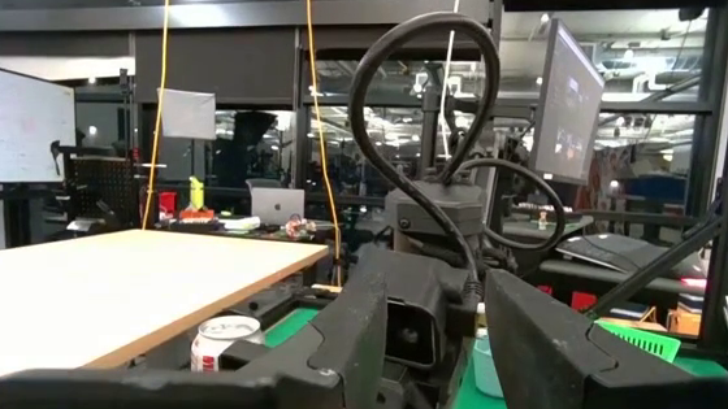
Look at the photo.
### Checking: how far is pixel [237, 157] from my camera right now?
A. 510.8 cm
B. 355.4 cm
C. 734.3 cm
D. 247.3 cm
B. 355.4 cm

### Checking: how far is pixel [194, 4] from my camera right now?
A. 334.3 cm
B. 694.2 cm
A. 334.3 cm

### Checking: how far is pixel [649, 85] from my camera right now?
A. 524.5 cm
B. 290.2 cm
B. 290.2 cm

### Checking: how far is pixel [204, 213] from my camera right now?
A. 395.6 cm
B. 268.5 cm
B. 268.5 cm

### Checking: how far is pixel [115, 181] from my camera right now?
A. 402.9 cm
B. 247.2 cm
B. 247.2 cm

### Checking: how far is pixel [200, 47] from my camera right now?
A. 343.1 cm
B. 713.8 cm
A. 343.1 cm

